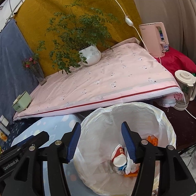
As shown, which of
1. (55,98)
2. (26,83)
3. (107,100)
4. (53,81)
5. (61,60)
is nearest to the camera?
(107,100)

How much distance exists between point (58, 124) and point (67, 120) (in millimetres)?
46

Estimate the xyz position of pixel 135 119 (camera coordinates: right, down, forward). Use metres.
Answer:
(0.118, 0.066, 0.275)

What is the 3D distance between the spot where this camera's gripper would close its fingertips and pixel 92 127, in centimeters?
16.0

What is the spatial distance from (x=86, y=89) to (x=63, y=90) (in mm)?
196

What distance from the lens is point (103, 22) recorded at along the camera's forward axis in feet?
1.882

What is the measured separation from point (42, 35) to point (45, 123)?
90.3 centimetres

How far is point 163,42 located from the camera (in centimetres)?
40.3

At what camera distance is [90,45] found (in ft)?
2.087

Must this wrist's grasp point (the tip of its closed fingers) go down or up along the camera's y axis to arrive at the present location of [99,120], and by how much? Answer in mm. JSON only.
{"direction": "down", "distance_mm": 28}

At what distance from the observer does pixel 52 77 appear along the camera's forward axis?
41.49 inches

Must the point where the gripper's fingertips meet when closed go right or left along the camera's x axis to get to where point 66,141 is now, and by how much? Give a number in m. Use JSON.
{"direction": "left", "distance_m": 0.036}

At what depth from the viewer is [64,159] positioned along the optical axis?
0.061m

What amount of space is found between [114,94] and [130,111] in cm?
7.1

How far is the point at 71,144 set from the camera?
0.078m

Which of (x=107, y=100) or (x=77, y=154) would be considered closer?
(x=77, y=154)

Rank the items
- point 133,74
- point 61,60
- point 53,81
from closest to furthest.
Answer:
point 133,74, point 61,60, point 53,81

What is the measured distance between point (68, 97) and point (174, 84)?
0.414 metres

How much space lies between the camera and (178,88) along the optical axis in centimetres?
20.1

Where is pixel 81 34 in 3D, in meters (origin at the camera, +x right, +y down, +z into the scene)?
(-0.103, -0.393, 0.473)

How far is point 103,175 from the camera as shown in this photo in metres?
0.198

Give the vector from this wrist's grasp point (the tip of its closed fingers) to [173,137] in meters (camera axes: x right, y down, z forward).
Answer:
(0.147, 0.038, 0.002)

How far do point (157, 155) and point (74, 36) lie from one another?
68.0cm

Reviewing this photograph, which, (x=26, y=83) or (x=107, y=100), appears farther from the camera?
(x=26, y=83)

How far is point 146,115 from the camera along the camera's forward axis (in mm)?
238

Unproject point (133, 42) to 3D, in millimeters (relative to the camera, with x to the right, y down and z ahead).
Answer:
(304, -493, 666)

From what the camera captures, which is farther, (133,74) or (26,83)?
(26,83)
